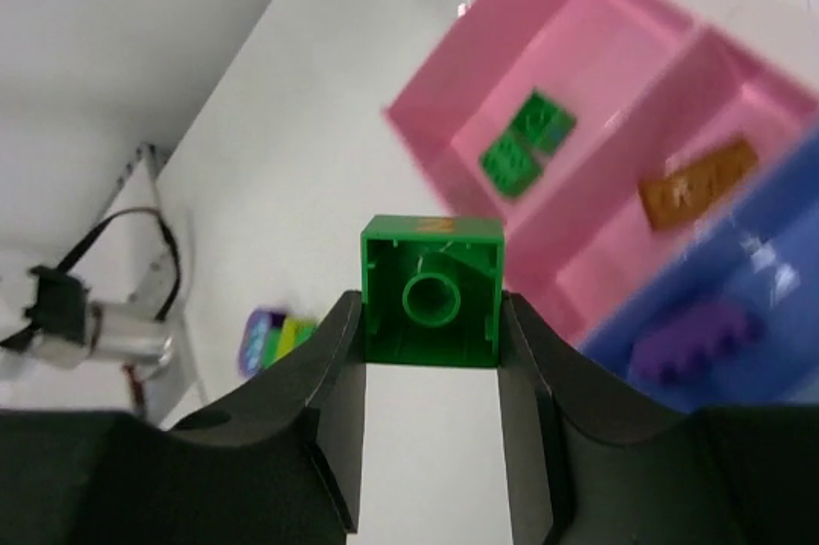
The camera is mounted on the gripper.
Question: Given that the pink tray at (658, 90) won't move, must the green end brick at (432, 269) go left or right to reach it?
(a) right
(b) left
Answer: (a) right

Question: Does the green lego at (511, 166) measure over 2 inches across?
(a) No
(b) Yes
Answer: (a) No

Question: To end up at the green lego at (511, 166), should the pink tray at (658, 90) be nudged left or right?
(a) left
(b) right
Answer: (a) left

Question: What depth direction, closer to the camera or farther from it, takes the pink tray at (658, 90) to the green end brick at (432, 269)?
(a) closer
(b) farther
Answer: (a) closer

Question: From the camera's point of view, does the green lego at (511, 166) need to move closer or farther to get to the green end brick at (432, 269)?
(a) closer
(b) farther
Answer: (a) closer

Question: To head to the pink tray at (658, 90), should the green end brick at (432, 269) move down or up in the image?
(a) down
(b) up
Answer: (b) up

